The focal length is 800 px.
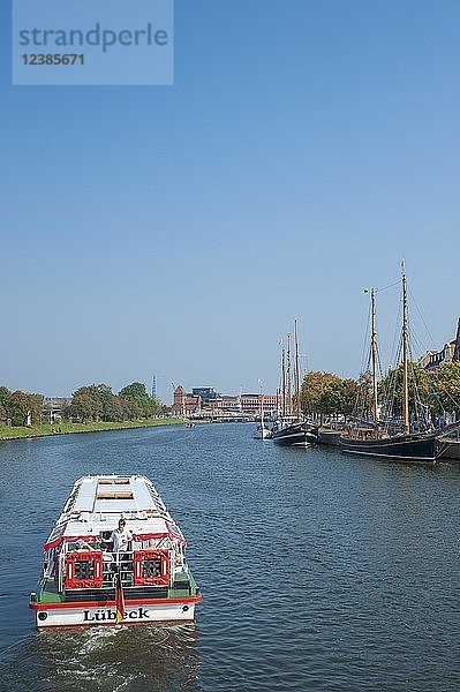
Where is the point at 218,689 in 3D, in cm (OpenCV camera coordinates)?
(-31, 912, 2120)

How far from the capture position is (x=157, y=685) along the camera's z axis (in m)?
21.1

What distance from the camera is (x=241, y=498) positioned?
187 feet

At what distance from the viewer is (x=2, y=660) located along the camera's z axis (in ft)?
75.8

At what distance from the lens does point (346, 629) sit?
2606cm

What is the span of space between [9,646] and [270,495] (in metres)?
36.2

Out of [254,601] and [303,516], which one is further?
[303,516]

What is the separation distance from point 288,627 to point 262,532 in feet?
53.9

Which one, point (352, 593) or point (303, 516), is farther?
point (303, 516)

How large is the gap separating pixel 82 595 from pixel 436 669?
10565 mm

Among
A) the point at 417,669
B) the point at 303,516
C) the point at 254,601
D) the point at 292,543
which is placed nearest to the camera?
the point at 417,669

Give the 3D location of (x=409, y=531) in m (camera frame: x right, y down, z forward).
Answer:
(9.64, 9.91, 42.72)

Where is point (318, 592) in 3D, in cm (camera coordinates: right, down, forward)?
(338, 936, 3033)

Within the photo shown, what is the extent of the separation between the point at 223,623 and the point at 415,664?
6.67 meters

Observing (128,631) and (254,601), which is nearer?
(128,631)

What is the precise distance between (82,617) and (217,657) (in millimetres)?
4281

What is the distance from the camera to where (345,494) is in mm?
58875

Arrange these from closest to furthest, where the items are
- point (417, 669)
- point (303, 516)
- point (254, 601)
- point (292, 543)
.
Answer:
point (417, 669)
point (254, 601)
point (292, 543)
point (303, 516)

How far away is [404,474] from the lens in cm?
7131

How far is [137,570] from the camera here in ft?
81.4

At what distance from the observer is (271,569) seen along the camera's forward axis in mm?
33969

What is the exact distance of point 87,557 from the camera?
24.6 m

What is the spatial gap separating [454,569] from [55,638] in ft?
58.6
